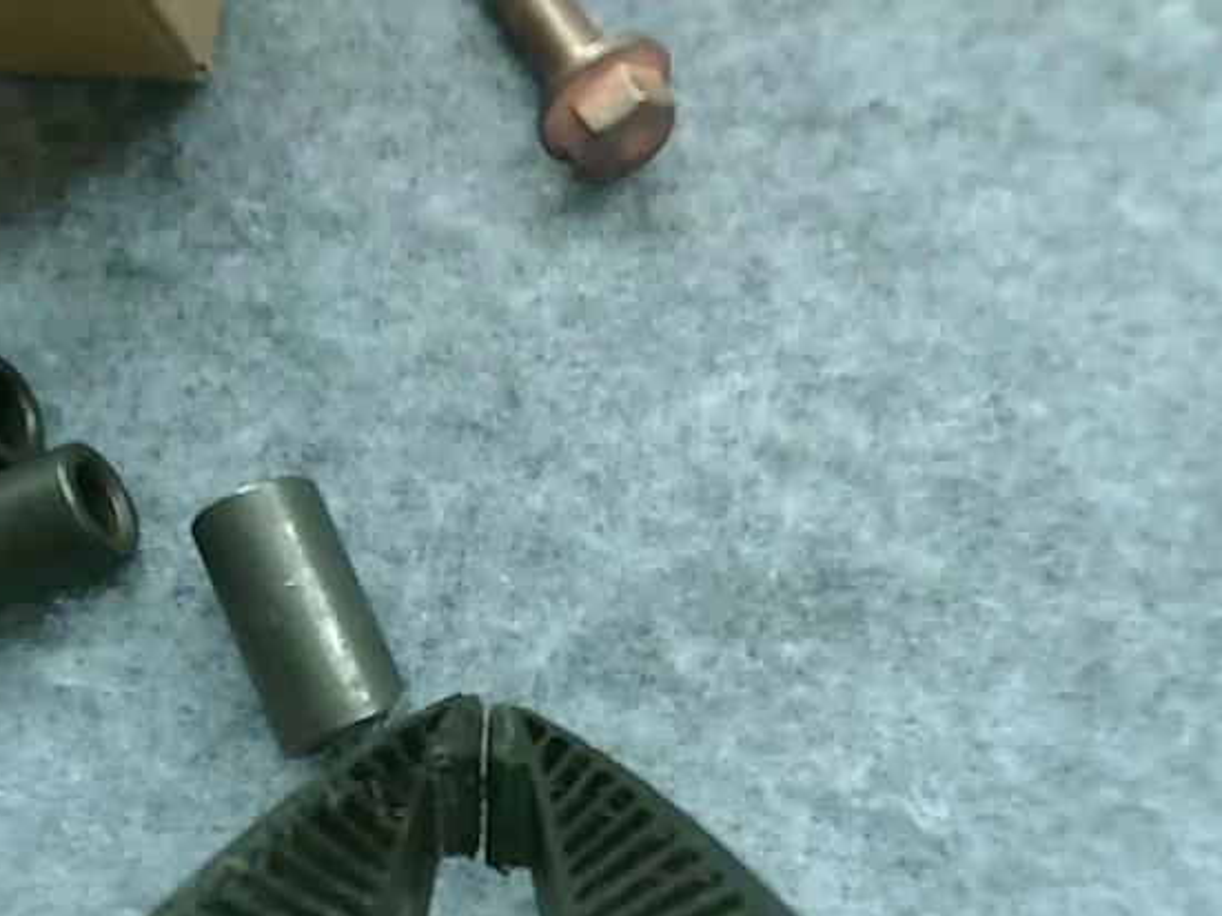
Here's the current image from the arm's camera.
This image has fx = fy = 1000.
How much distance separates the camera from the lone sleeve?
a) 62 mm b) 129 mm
b
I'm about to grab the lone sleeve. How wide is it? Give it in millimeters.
17 mm
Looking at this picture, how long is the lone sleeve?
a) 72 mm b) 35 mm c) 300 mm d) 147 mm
b
